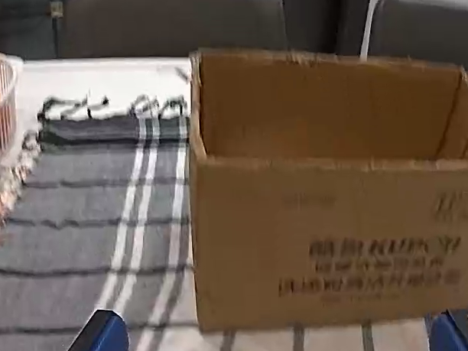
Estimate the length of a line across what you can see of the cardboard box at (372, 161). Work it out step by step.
Actual size ≈ 20.4 cm
Endpoints: (372, 60), (372, 320)
Size in pixels = 320 - 60 = 260 px
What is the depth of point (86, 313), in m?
0.326
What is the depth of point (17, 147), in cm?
48.8
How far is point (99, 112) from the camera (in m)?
0.562
